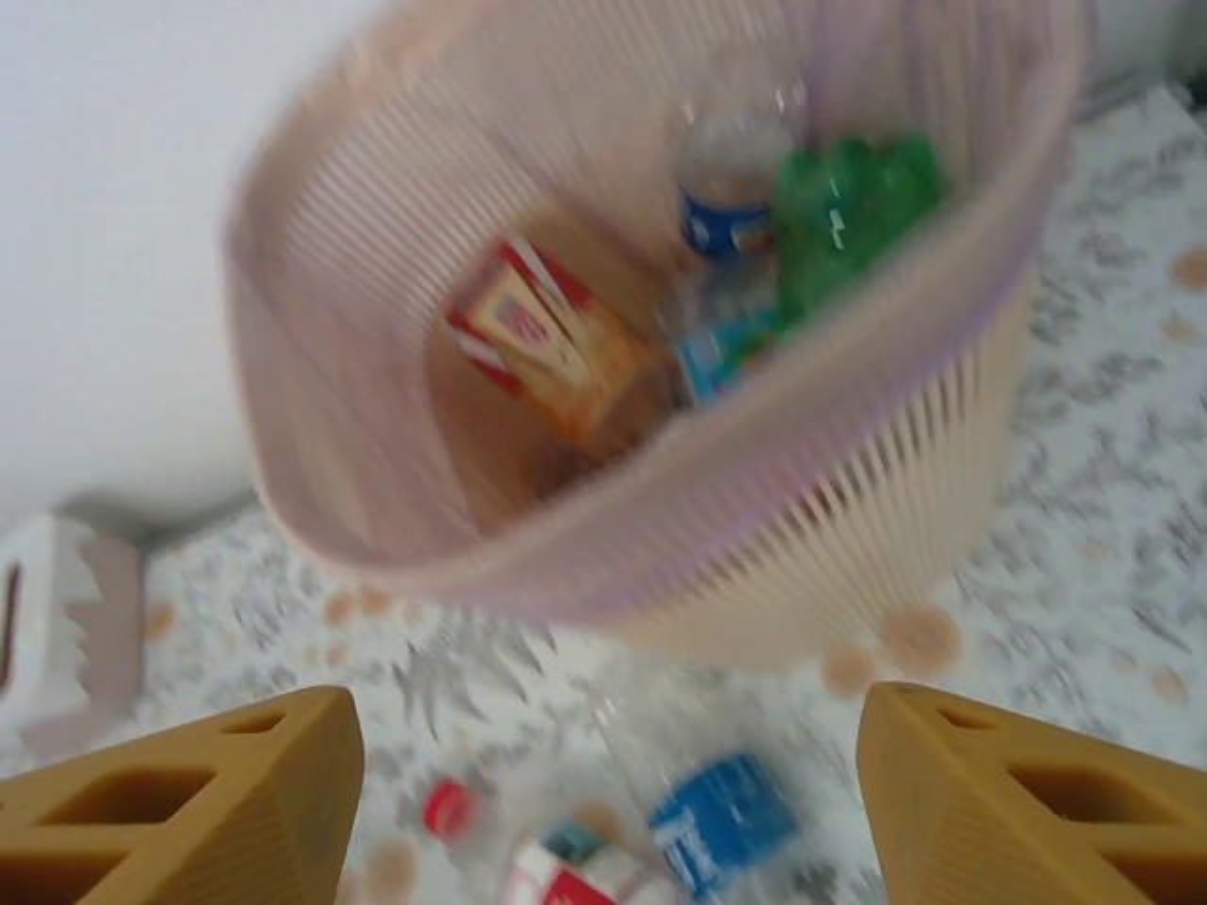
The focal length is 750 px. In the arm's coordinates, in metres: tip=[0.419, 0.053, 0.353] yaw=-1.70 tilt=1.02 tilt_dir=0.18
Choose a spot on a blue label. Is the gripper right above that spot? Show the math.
Blue label: at (715, 230)
Going straight down, the gripper lands at: (917, 808)
Offset right in the image ~ -0.024 m
Offset up in the image ~ 0.240 m
Image right, in the arm's axes = (cos(yaw), sin(yaw)) = (cos(-1.70), sin(-1.70)) = (-0.129, -0.992)
Image up, in the arm's axes = (-sin(yaw), cos(yaw)) = (0.992, -0.129)
Move = offset right * image right + offset up * image up = -0.024 * (-0.129, -0.992) + 0.240 * (0.992, -0.129) = (0.241, -0.007) m
New position = tip + move = (0.419, 0.053) + (0.241, -0.007) = (0.660, 0.046) m
Distance to move = sqrt(0.241**2 + (-0.007)**2) = 0.241 m
Lined up (within 0.02 m)? 0.241 >= 0.02, so no
